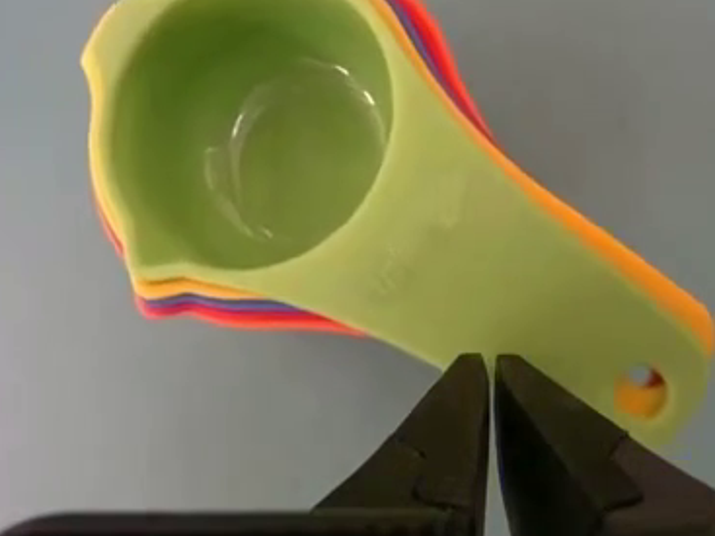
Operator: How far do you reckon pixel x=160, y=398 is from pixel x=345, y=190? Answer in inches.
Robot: Approx. 3.6 in.
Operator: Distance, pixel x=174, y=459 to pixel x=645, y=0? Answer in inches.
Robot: Approx. 7.4 in.
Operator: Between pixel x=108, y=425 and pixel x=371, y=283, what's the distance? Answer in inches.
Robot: Approx. 5.1 in.
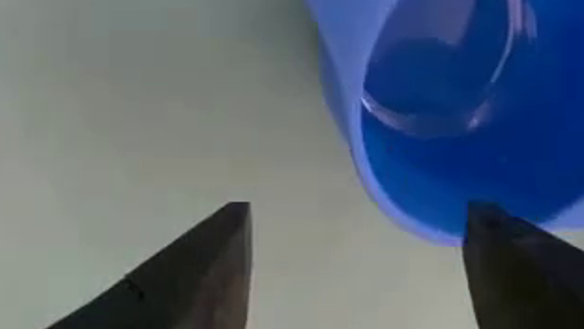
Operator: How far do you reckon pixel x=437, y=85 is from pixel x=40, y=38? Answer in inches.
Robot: Approx. 4.1 in.
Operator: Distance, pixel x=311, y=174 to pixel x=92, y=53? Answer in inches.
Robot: Approx. 2.7 in.
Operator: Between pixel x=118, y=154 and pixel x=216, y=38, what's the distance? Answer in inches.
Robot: Approx. 1.6 in.
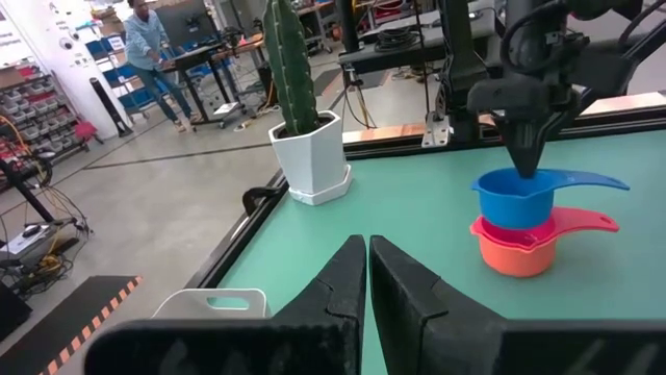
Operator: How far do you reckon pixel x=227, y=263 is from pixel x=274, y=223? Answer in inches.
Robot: Approx. 4.5 in.
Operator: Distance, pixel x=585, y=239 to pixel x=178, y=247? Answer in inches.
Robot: Approx. 93.5 in.
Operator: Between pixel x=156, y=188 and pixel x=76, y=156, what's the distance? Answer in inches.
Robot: Approx. 120.0 in.
